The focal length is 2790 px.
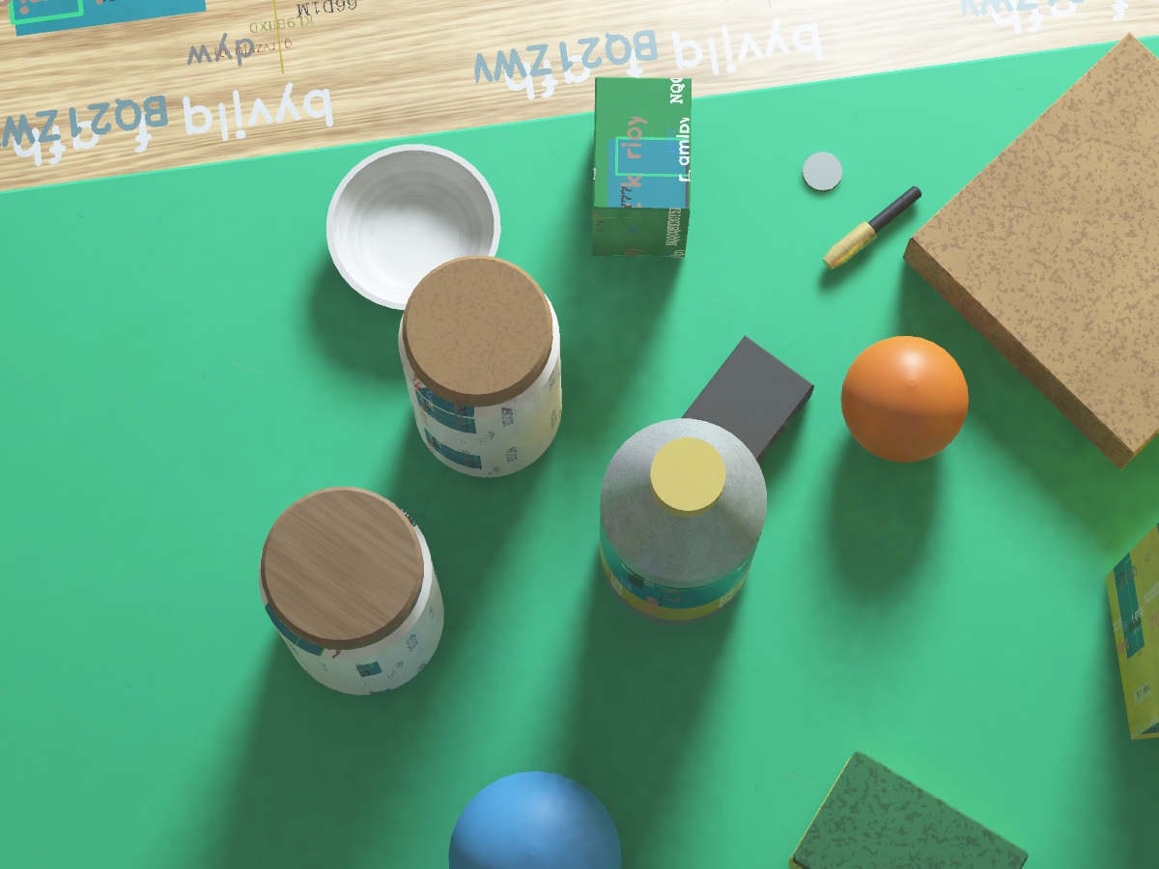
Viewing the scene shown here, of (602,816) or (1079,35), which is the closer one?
(602,816)

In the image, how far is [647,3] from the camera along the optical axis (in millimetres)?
2066

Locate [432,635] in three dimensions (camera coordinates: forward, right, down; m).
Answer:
(1.214, -0.064, 0.088)

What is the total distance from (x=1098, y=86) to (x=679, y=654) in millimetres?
324

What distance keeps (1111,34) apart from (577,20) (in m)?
0.394

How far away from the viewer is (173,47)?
81.04 inches

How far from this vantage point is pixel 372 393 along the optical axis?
1.282 meters

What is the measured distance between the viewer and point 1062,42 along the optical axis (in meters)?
2.058

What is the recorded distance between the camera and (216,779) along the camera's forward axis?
1240 mm

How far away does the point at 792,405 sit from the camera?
4.128ft

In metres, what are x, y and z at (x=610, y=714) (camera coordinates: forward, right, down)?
(1.247, 0.014, 0.125)

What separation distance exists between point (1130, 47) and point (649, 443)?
320 millimetres

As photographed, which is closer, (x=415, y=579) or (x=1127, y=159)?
(x=415, y=579)

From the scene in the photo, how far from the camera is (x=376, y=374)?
128.4cm

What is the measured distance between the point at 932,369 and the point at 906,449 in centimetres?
3.7

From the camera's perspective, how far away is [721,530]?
113.7cm
